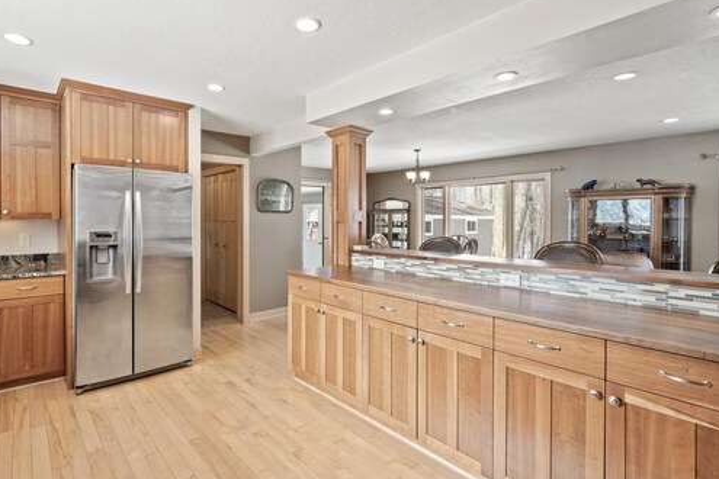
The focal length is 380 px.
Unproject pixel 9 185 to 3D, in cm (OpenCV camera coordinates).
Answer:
(-292, -45, 281)

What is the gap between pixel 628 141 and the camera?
554 centimetres

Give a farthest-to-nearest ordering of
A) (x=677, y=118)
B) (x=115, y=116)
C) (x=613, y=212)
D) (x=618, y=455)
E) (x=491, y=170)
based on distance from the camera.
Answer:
1. (x=491, y=170)
2. (x=613, y=212)
3. (x=677, y=118)
4. (x=115, y=116)
5. (x=618, y=455)

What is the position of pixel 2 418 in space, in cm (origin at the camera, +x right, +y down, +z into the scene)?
(-245, 123, 239)

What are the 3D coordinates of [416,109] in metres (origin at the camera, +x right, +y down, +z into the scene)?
(0.42, -1.01, 2.94)

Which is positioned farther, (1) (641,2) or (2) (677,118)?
(2) (677,118)

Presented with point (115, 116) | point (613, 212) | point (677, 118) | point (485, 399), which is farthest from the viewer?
point (613, 212)

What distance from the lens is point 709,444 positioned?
1439 mm

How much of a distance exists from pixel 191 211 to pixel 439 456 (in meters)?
2.71

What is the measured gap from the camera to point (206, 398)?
9.36ft

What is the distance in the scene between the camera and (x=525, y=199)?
6715 mm

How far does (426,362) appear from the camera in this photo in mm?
2229

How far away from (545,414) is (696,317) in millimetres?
786

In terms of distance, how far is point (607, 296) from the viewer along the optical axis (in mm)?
2142

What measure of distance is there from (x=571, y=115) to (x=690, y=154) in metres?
2.17

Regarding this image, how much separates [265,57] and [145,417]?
2.61 meters

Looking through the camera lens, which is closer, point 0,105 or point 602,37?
point 602,37

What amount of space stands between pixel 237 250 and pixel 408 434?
3.42m

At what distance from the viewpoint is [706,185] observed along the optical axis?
506 cm

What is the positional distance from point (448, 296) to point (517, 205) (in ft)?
17.0

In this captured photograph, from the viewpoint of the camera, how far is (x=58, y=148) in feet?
9.96

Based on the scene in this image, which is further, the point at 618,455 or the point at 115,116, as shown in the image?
the point at 115,116

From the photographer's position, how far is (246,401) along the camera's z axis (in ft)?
9.31
